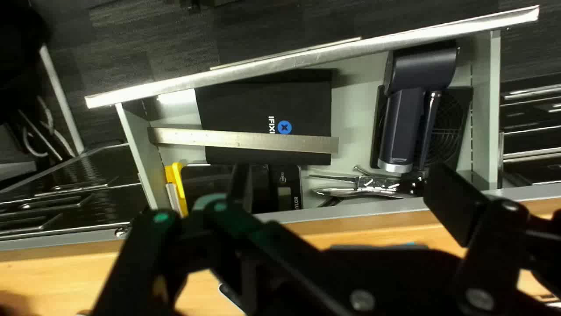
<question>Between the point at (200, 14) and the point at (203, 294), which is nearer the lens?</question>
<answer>the point at (203, 294)</answer>
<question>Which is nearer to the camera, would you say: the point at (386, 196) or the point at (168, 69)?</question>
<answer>the point at (386, 196)</answer>
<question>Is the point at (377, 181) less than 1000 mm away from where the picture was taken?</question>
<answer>yes</answer>
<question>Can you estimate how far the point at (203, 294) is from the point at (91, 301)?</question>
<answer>around 195 mm</answer>
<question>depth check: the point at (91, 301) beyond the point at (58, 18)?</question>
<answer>no</answer>
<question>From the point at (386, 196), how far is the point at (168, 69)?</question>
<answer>around 1110 mm</answer>
